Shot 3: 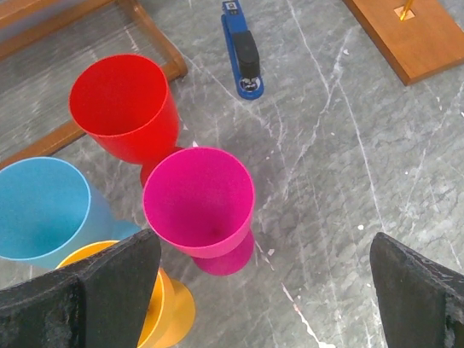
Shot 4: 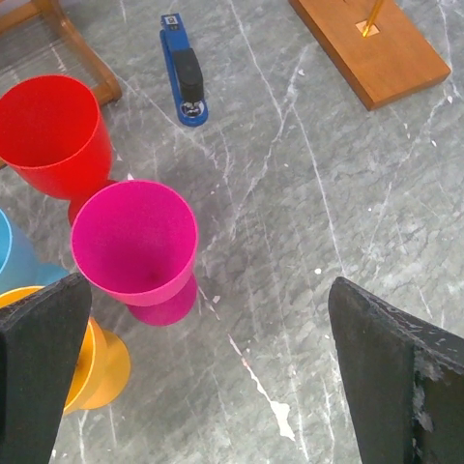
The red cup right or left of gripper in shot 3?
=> left
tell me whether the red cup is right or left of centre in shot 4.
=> left
